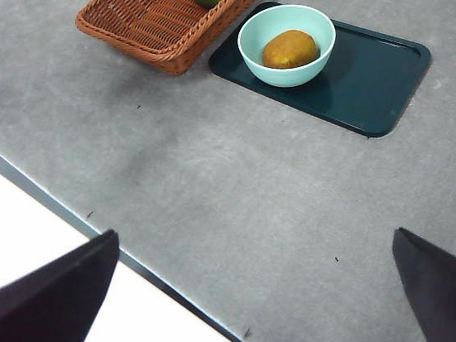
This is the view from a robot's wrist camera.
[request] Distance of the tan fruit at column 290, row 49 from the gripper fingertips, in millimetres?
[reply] roughly 376 millimetres
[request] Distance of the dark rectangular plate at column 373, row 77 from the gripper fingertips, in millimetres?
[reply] roughly 404 millimetres
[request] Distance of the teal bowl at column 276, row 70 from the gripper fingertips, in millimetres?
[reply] roughly 342 millimetres
